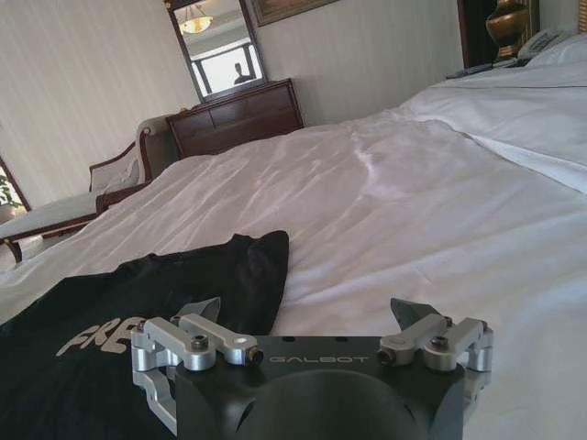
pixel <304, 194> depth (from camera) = 2.5 feet
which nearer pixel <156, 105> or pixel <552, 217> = pixel <552, 217>
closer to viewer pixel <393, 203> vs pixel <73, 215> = pixel <393, 203>
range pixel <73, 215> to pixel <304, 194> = 10.6 feet
